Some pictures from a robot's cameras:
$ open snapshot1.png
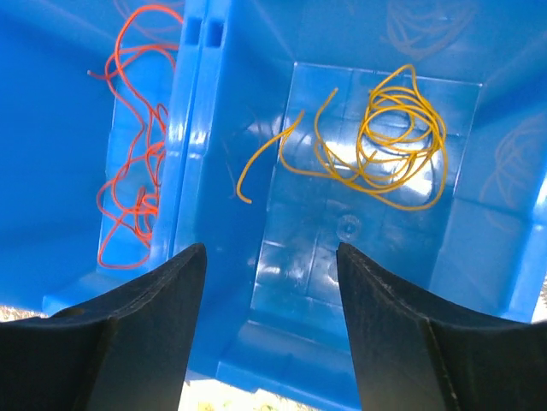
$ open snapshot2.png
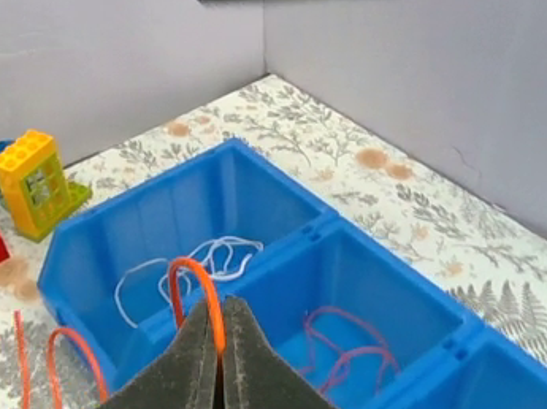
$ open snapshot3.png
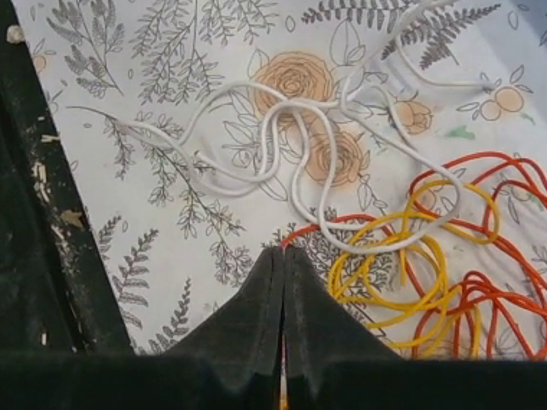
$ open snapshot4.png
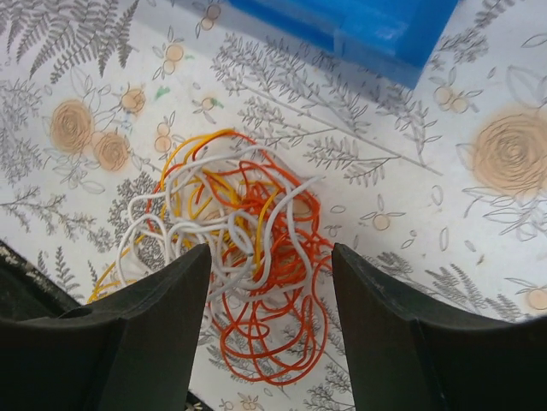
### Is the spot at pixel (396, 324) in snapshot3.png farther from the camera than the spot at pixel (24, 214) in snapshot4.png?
No.

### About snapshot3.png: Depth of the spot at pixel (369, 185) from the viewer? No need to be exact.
~25 centimetres.

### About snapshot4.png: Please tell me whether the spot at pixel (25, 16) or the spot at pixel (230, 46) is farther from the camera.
The spot at pixel (25, 16).

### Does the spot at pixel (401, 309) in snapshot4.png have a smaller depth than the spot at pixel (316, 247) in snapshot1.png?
Yes.

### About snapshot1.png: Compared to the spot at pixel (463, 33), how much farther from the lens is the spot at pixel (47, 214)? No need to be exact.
~10 centimetres.

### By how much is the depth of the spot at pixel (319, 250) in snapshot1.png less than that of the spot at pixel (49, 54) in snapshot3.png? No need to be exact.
5 centimetres.

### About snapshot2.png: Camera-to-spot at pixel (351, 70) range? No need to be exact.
~81 centimetres.

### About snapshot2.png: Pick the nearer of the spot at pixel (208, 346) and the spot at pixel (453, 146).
The spot at pixel (208, 346).

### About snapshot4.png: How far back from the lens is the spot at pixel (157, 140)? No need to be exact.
~23 centimetres.

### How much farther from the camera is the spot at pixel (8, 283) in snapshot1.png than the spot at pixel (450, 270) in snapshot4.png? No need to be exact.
5 centimetres.

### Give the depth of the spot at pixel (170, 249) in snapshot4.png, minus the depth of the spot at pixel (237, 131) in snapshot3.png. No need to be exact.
-4 centimetres.

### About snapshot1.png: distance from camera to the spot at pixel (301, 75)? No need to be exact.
~24 centimetres.

